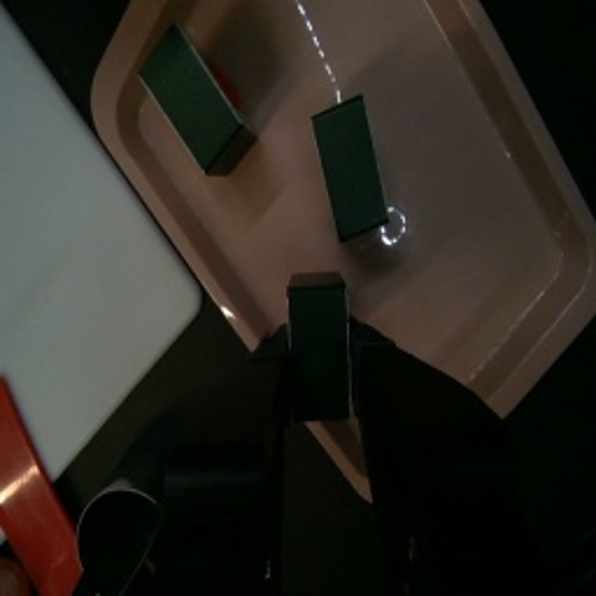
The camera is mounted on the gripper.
[request] What's the depth of the spot at [45, 429] in this frame? Roughly is fine.
[reply] Roughly 8 in from the viewpoint.
[request] Camera-to-spot at [217, 185] range? Roughly is fine.
[reply] The spot at [217, 185] sits about 7 in away.
[request] How far does the dark green toy sushi block at [317, 329] lie from the point of view of this shot? Roughly is fine.
[reply] Close to 4 in.
[request] Compare the depth of the spot at [285, 527] and the spot at [527, 348]. Which is farther?
[reply] I think the spot at [285, 527].
